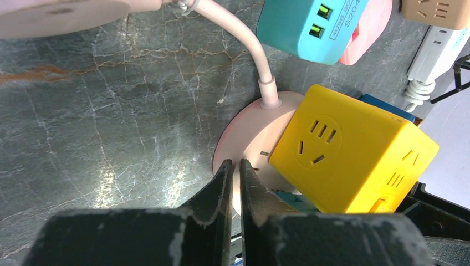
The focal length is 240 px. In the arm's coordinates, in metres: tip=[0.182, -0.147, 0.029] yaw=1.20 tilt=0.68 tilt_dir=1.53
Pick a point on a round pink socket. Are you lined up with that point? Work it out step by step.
Round pink socket: pixel (239, 138)
Where the gripper would land if lowered straight down: (218, 147)
Offset right in the image ≈ 0.008 m
Offset up in the image ≈ 0.012 m
Image right, in the arm's axes = (cos(yaw), sin(yaw)) = (cos(1.20), sin(1.20)) = (0.362, 0.932)
Image up, in the arm's axes = (-sin(yaw), cos(yaw)) = (-0.932, 0.362)
Move = offset right * image right + offset up * image up = 0.008 * (0.362, 0.932) + 0.012 * (-0.932, 0.362) = (-0.008, 0.012) m
Target = tip + move = (0.182, -0.147) + (-0.008, 0.012) = (0.174, -0.135) m
Length of the move = sqrt((-0.008)^2 + 0.012^2) = 0.014 m
Lined up (within 0.02 m)? 0.014 < 0.02, so yes
